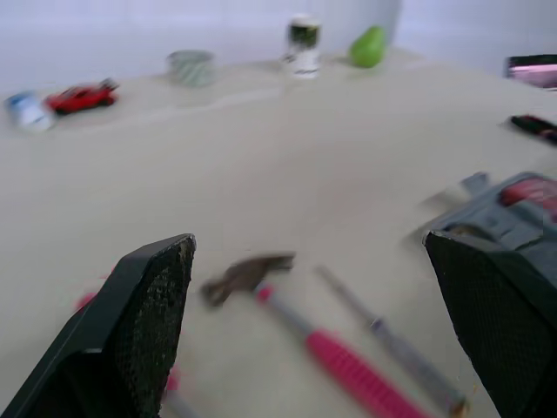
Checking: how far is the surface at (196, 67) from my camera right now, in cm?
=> It's 62.1 centimetres away.
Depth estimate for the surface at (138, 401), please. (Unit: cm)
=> That's 6.5 centimetres.
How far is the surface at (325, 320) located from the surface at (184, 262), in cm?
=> Approximately 15.1 centimetres.
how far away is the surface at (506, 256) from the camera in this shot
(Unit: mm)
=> The surface at (506, 256) sits about 74 millimetres away.
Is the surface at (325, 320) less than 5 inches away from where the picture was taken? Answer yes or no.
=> No.
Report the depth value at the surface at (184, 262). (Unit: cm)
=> I'd estimate 9.8 centimetres.
